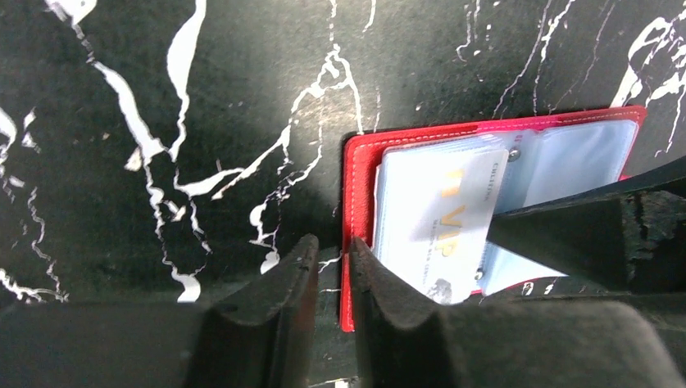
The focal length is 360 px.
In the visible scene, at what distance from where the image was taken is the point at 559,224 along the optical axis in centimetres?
15.4

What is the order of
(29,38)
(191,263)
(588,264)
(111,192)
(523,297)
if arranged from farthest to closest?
(523,297) → (588,264) → (191,263) → (111,192) → (29,38)

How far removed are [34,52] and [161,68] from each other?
0.097ft

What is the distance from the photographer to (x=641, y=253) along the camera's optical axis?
0.146m

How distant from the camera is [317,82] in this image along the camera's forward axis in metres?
0.118

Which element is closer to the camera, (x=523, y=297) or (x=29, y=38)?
(x=29, y=38)

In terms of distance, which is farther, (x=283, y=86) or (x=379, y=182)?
(x=379, y=182)

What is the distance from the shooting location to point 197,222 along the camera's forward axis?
0.417 feet

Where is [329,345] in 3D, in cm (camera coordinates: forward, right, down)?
(18.8, -0.8, 8.1)

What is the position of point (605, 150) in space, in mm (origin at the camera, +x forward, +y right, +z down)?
(171, 126, -21)

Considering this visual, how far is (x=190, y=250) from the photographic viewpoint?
13.2 centimetres

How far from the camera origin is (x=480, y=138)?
14.7 cm

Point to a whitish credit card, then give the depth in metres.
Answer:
(439, 211), 0.150 metres

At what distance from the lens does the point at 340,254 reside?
15.8 centimetres

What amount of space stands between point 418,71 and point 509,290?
160 mm

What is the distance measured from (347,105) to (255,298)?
2.95 inches

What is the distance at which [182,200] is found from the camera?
0.398 ft

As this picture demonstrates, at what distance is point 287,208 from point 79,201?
6.8 centimetres
